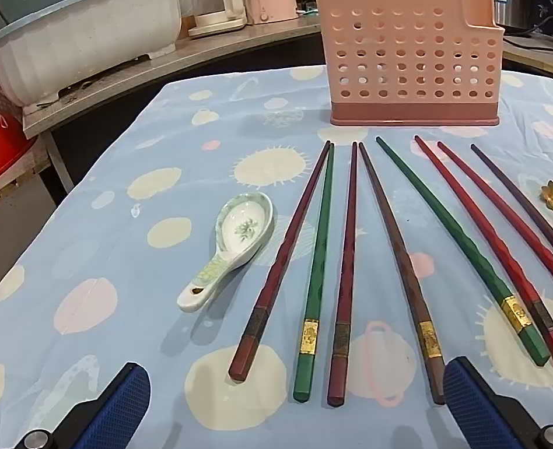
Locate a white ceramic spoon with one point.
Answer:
(228,249)

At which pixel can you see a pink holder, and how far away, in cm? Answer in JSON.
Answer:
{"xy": [412, 59], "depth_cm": 29.6}

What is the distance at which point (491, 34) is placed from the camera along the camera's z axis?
0.264 m

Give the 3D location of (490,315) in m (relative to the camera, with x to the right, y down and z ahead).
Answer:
(0.105, 0.043, 0.151)

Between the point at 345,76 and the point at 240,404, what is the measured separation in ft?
0.995

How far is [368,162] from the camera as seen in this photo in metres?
0.278

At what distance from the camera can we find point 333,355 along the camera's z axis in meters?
0.148

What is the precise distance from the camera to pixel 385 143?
0.302 meters

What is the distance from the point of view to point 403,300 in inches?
6.62

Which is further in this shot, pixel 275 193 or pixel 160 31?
pixel 160 31

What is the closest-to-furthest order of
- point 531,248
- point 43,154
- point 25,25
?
point 531,248, point 25,25, point 43,154

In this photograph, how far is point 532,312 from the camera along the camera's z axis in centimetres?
14.3

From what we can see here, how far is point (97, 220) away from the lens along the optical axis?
27.7 centimetres

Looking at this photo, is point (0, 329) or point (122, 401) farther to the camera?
point (0, 329)

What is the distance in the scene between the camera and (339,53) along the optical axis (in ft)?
1.041

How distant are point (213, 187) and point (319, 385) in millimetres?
190

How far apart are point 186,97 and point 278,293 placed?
1.316 ft

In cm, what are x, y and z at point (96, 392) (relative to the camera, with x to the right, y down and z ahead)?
(-8.9, 7.9, 14.5)

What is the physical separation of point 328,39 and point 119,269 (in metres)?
0.271
